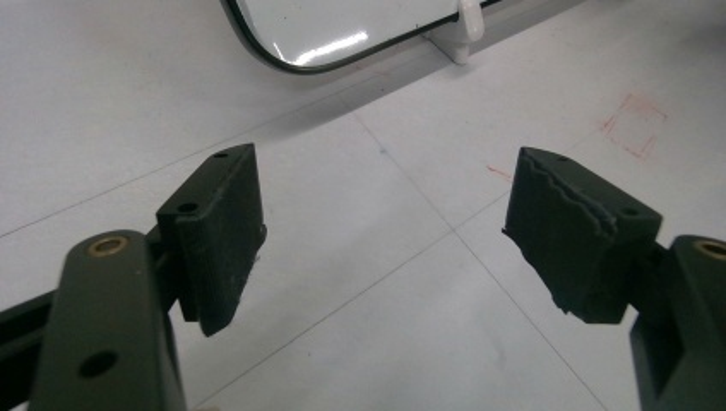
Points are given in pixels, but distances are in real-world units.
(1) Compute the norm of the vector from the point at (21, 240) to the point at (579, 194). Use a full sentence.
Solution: In the real scene, the point at (21, 240) and the point at (579, 194) are separated by 18.5 centimetres, point to point.
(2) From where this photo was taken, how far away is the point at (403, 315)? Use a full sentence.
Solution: The camera is separated from the point at (403, 315) by 14.2 centimetres.
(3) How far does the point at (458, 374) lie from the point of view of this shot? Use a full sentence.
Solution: The point at (458, 374) appears at a camera distance of 13.4 centimetres.
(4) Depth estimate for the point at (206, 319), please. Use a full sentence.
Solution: The point at (206, 319) sits 7.9 centimetres from the camera.
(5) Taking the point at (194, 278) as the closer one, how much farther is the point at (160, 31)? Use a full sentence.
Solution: The extra depth of the point at (160, 31) over the point at (194, 278) is 12.4 centimetres.
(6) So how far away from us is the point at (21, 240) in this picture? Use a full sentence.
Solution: The camera is separated from the point at (21, 240) by 13.8 centimetres.
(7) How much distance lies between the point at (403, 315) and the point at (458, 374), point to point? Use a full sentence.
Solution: Measured point to point, the point at (403, 315) and the point at (458, 374) are 2.8 centimetres apart.
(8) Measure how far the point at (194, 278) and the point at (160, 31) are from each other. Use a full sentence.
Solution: The distance of the point at (194, 278) from the point at (160, 31) is about 18.1 centimetres.
